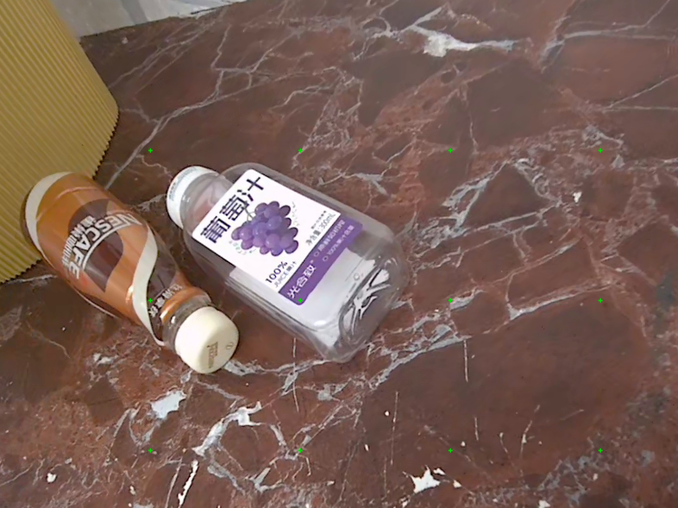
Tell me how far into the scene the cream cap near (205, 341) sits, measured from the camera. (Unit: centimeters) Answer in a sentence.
The camera's distance to the cream cap near (205, 341) comes out to 30.6 cm.
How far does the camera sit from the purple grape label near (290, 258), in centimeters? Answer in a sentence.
The purple grape label near (290, 258) appears at a camera distance of 30.3 cm.
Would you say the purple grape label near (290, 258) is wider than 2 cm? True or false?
true
